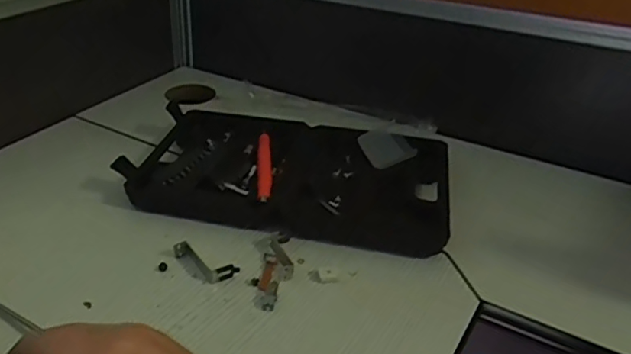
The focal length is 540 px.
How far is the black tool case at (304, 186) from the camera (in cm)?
62.8
